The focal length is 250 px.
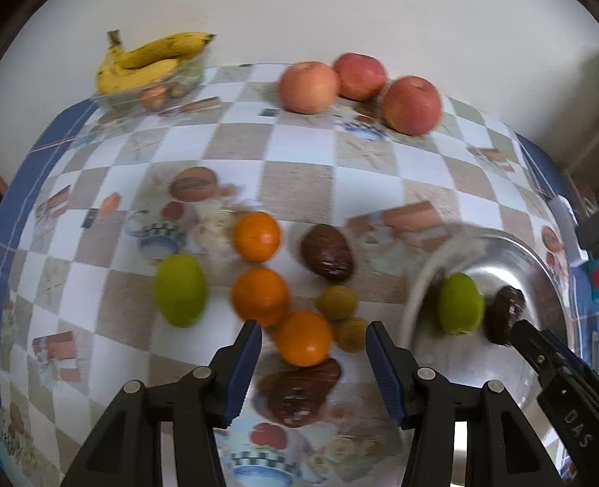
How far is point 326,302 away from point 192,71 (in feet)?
1.191

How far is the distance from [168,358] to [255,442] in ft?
0.290

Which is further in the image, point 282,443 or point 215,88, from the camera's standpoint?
point 215,88

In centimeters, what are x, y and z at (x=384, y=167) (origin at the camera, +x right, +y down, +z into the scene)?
(8.4, -7.7, 23.0)

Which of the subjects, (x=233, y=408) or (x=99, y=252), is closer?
(x=233, y=408)

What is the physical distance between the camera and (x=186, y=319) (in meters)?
0.144

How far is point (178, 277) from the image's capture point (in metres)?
0.146

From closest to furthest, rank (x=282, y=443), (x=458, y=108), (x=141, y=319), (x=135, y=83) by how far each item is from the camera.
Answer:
(x=282, y=443) → (x=141, y=319) → (x=135, y=83) → (x=458, y=108)

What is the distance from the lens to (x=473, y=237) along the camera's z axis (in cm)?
17.1

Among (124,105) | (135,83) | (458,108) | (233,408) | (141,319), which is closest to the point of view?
(233,408)

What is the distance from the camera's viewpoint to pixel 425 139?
267mm

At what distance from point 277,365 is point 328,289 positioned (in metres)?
0.064

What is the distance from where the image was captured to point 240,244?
0.171 m

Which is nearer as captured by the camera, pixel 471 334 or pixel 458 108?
pixel 471 334

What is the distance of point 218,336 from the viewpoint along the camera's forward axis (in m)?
0.163

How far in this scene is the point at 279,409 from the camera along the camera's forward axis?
0.393ft

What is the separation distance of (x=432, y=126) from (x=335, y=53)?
21.1 centimetres

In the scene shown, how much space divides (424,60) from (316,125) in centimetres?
25.7

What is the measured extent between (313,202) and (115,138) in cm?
30.2

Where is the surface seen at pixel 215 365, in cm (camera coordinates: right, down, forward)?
(-3.0, 4.2, 7.5)

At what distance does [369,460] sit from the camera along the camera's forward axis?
0.403 feet

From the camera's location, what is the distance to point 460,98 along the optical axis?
1.082 ft

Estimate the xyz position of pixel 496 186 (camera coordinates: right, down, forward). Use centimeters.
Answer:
(24.6, -7.8, 23.3)
